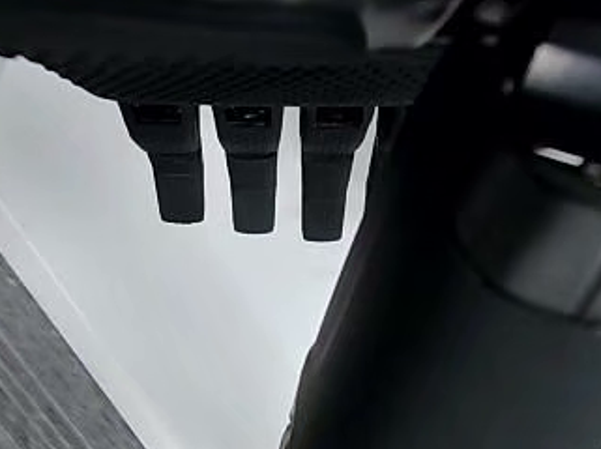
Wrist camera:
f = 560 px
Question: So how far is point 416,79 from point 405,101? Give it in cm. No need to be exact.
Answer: Looks like 1 centimeter.

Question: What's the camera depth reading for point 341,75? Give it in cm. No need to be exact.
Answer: Looks like 7 centimeters.

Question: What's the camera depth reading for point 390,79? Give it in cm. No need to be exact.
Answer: Its depth is about 7 centimeters.

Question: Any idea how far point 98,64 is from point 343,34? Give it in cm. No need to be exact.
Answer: Somewhere around 3 centimeters.

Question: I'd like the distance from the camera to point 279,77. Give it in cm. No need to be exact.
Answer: The camera is 7 centimeters from point 279,77.

